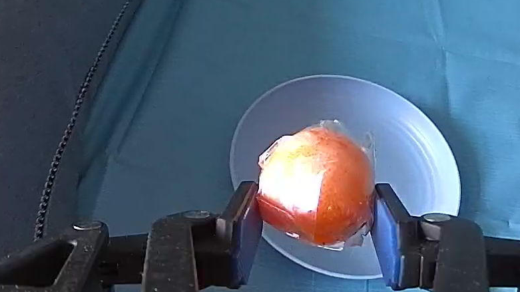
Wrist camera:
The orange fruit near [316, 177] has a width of 0.032 meters.
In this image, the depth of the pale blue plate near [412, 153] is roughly 0.435 meters.
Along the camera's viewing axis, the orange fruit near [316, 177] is 0.132 meters out.
